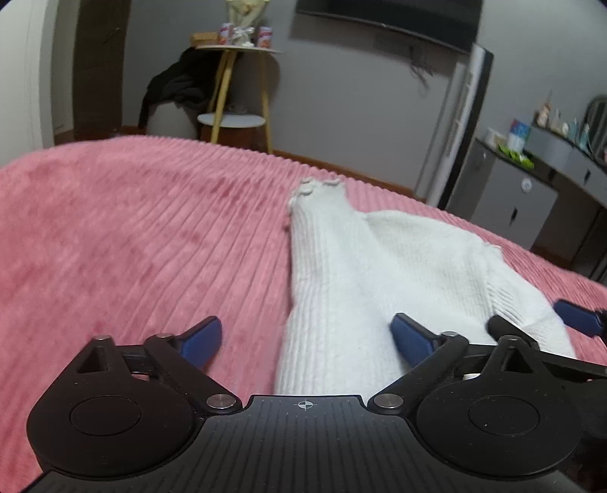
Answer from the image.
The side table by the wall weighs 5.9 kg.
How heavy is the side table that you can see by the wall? 5.9 kg
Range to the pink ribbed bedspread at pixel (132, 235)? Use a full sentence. The camera is separated from the pink ribbed bedspread at pixel (132, 235) by 20.1 centimeters.
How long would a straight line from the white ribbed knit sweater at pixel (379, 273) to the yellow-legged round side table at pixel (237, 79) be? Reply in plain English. Straight-line distance, the white ribbed knit sweater at pixel (379, 273) to the yellow-legged round side table at pixel (237, 79): 173.4 centimeters.
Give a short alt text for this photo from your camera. Gripper over a knit garment on a bed
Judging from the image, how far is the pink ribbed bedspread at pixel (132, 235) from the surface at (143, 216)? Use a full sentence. As the crow flies, the pink ribbed bedspread at pixel (132, 235) to the surface at (143, 216) is 2.8 centimeters.
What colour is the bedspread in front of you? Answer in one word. Pink
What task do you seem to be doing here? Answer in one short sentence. I seem to be handling or folding a piece of clothing on a bed.
